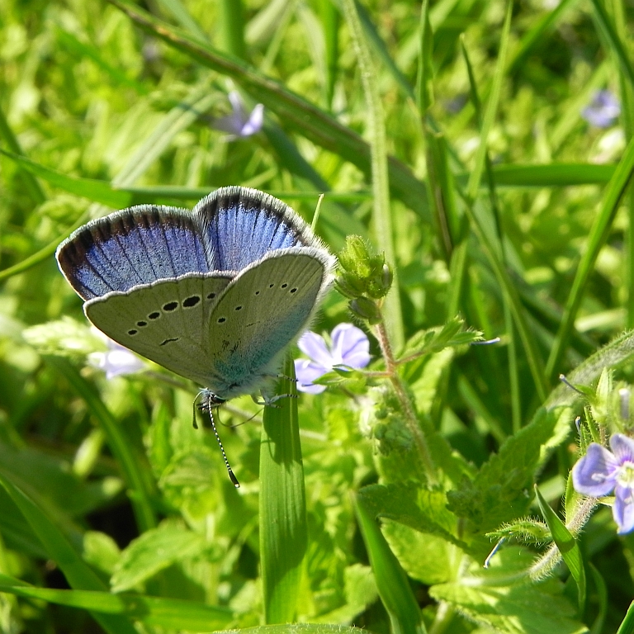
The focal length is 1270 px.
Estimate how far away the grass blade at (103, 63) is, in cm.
29.0
